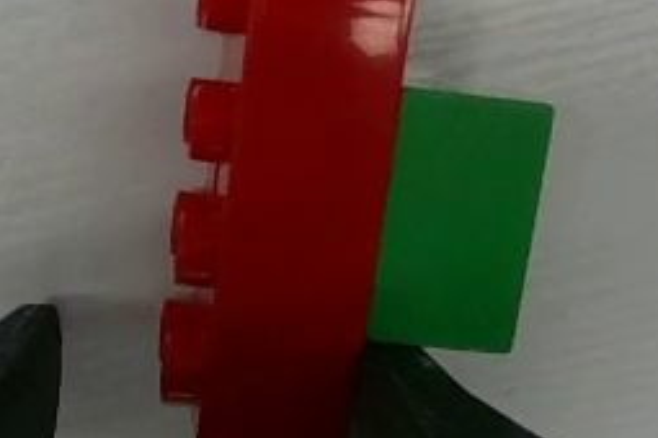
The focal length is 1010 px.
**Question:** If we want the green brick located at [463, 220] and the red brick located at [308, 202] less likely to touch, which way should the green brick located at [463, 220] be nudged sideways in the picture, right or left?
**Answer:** right

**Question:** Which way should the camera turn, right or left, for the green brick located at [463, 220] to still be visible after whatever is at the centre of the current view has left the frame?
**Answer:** right

